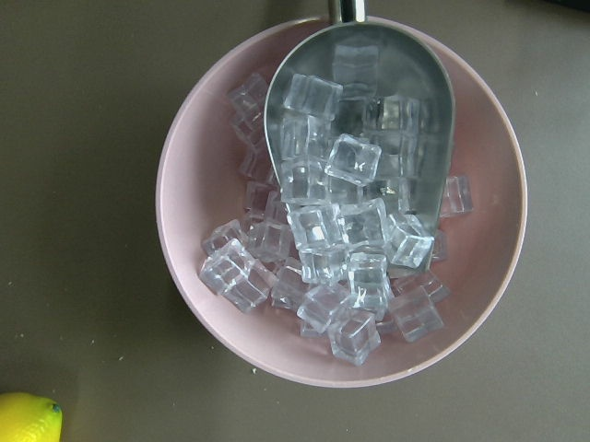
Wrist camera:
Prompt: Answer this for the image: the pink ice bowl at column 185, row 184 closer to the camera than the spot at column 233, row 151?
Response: yep

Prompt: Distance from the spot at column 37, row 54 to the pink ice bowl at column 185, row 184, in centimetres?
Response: My estimate is 17.8 cm.

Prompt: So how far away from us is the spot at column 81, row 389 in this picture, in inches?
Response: The depth is 12.5 in.

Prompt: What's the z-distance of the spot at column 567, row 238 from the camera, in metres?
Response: Its depth is about 0.336 m.

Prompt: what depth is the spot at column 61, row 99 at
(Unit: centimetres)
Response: About 31.7 cm.

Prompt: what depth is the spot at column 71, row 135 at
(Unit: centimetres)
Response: It's about 31.7 cm away.

